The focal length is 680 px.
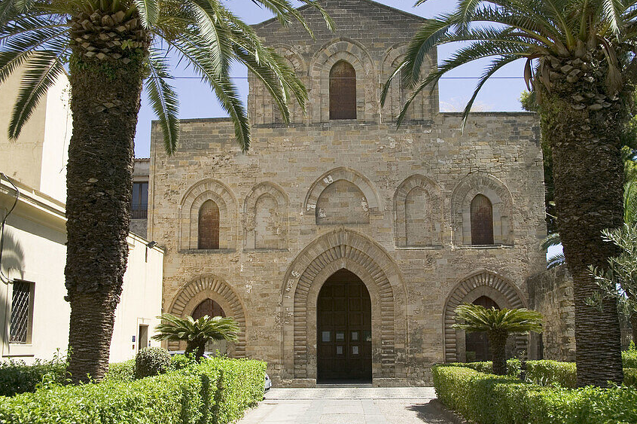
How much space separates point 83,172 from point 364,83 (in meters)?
14.6

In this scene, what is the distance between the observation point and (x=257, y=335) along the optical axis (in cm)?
2107

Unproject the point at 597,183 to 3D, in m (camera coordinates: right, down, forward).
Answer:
(3.63, -0.37, 8.81)

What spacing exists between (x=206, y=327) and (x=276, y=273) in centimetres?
795

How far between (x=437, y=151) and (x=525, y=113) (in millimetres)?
3257

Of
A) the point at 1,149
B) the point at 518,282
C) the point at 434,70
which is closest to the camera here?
the point at 434,70

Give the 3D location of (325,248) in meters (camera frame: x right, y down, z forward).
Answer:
(0.23, 1.16, 21.45)

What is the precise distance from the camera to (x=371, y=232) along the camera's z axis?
70.0 ft

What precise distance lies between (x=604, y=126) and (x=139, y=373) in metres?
9.26

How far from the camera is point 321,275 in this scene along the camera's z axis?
21378 millimetres

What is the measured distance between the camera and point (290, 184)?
2180 cm

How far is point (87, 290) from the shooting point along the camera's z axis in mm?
8644

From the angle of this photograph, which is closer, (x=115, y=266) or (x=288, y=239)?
(x=115, y=266)

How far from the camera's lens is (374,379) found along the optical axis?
20.7 m

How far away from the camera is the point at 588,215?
28.6 ft

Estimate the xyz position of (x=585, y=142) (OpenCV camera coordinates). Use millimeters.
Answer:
(3554, -922, 9018)

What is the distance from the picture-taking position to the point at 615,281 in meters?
7.88

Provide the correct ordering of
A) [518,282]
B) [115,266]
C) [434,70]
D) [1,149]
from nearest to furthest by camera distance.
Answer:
[115,266] < [434,70] < [1,149] < [518,282]

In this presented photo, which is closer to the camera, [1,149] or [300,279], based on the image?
[1,149]

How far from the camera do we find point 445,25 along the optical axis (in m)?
9.79

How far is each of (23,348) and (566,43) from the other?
10970 mm

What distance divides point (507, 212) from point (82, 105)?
1533cm
